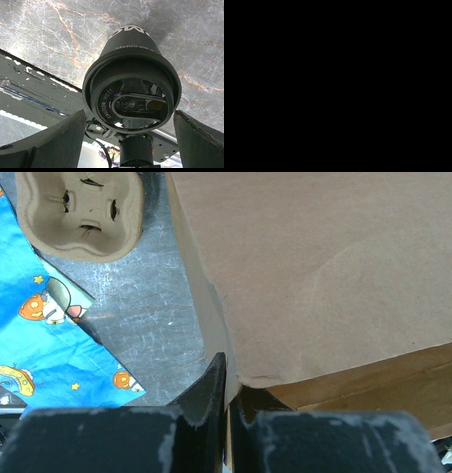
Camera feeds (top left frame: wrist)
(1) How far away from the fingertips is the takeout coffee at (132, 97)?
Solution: 14 mm in a straight line.
